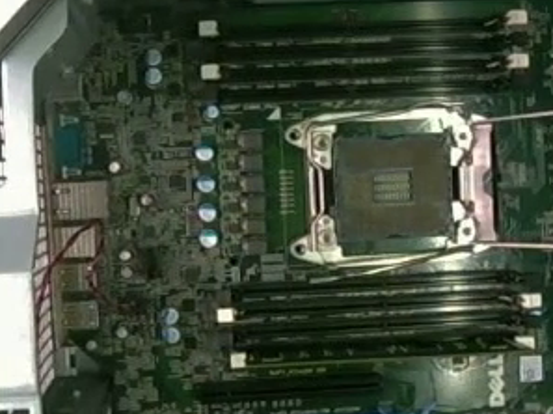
**Check whether the processor chip seen at <393, 179> measures more than 4 inches from side to side. Return JSON.**
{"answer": false}

**Looking at this photo, what's the depth of the processor chip seen at <393, 179>? Measure in inches. Round it. Return JSON.**
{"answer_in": 14}

